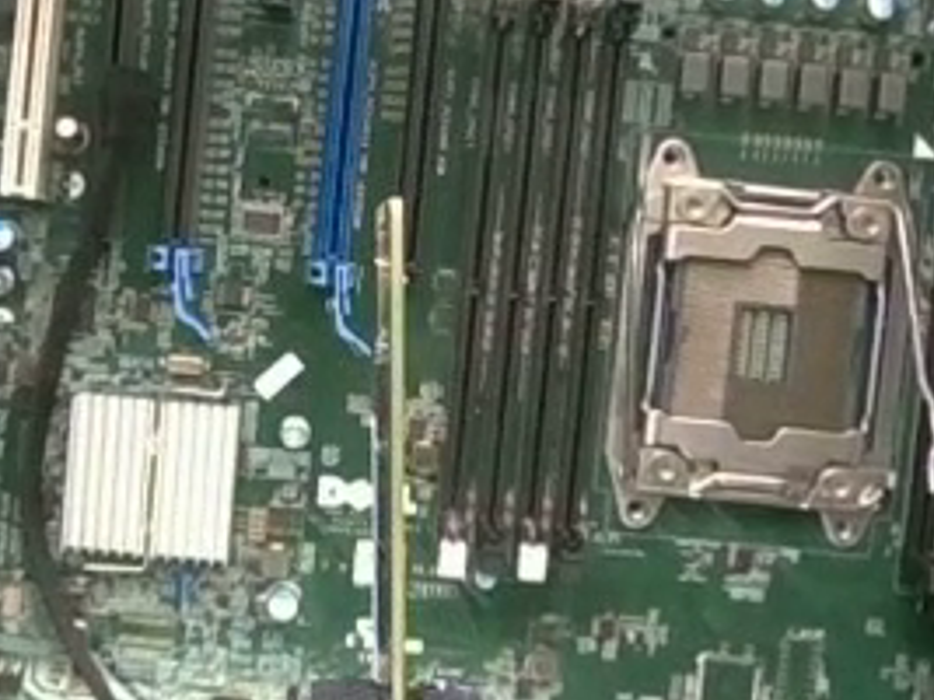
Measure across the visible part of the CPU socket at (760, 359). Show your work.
Physical span ≈ 8.3 cm
Edges: (748, 501), (775, 187)
Apparent span = √((775 - 748)² + (501 - 187)²) = 315 px
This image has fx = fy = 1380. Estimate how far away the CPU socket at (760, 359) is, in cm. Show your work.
Distance = focal length · physical span / apparent span = 1380 · 8.3 / 315 = 36.4 cm
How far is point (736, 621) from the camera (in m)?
0.370
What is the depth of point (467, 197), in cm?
36.6
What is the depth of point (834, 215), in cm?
36.3
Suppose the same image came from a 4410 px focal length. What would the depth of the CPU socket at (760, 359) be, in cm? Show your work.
Distance = focal length · physical span / apparent span = 4410 · 8.3 / 315 = 116.2 cm
